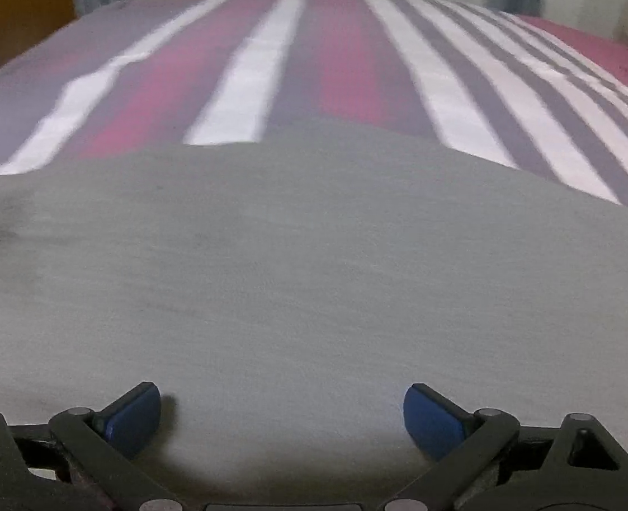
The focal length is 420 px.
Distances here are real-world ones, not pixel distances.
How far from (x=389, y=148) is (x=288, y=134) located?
0.223 ft

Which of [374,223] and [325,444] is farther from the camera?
[374,223]

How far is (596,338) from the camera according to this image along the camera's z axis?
16.4 cm

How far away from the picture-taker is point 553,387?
0.480 ft

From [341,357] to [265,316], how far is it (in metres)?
0.037

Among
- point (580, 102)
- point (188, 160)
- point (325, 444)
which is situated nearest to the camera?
point (325, 444)

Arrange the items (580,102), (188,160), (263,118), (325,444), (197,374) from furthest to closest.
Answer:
(580,102)
(263,118)
(188,160)
(197,374)
(325,444)

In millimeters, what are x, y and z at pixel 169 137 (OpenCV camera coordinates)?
(-111, -93, 302)

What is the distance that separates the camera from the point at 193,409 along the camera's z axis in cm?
13.6

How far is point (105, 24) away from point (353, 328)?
89.5 centimetres

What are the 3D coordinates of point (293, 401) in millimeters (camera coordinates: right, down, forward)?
(-7, 52, 143)

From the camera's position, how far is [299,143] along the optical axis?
0.264 metres

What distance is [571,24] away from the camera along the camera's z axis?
4.950 feet

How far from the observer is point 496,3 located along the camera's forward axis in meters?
1.486

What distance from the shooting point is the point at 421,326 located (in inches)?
6.64

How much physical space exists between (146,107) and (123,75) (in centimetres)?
13.4

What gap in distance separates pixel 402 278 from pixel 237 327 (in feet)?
0.252

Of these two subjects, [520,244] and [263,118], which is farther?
[263,118]

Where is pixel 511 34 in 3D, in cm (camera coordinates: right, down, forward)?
(40.6, -45.3, 69.1)

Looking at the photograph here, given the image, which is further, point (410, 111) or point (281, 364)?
point (410, 111)

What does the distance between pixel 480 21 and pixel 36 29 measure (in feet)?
6.588

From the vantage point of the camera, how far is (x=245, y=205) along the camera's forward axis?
221 mm

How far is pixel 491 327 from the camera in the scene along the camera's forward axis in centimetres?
16.8
